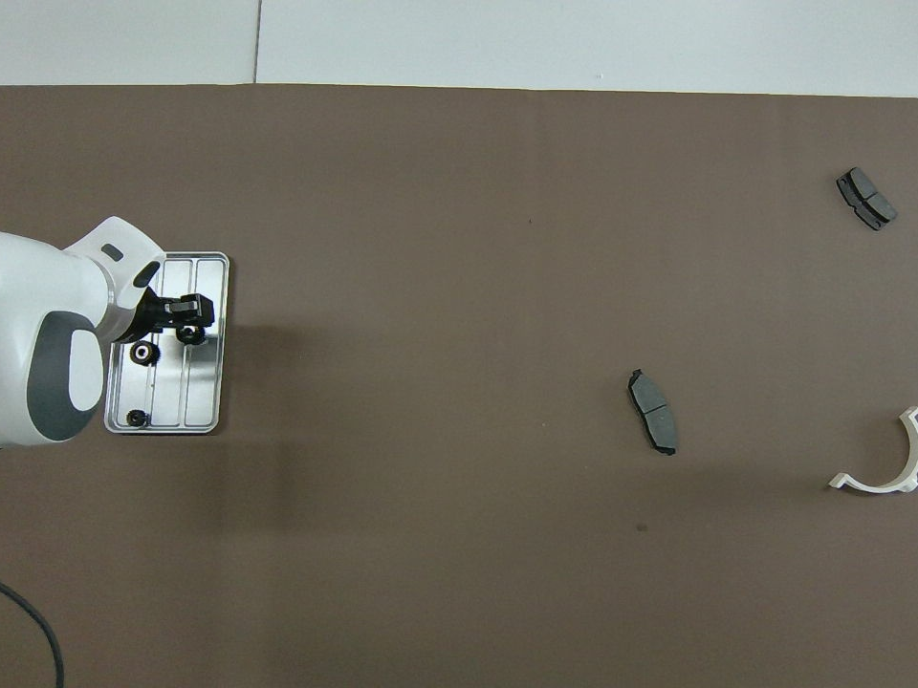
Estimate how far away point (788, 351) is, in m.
0.886
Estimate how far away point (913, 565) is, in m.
0.849
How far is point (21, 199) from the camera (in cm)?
90.2
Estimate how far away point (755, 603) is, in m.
0.843
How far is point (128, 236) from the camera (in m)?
0.656
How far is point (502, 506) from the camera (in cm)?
85.3
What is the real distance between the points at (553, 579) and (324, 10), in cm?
85.7
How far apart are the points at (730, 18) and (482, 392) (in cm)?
65.6
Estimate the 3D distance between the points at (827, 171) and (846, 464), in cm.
40.7
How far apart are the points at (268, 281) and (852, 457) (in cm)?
81.3
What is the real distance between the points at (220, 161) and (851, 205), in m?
0.876
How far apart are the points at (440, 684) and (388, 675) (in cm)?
6.6
